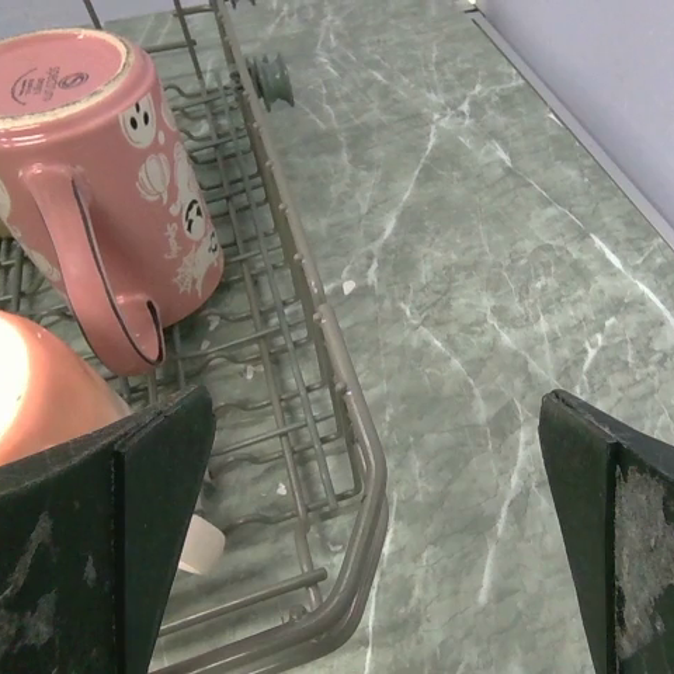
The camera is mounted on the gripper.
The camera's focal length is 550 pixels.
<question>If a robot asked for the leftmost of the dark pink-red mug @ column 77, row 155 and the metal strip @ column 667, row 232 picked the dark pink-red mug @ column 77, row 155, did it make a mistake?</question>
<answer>No.</answer>
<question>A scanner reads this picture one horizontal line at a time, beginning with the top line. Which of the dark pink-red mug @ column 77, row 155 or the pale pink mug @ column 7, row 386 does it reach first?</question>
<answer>The dark pink-red mug.</answer>
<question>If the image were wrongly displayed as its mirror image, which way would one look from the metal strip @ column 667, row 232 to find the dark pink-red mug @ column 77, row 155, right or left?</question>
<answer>Right.</answer>
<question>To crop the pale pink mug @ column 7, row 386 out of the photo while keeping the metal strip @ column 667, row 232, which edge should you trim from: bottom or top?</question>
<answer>Bottom.</answer>
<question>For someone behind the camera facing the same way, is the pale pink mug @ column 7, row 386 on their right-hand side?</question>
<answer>No.</answer>
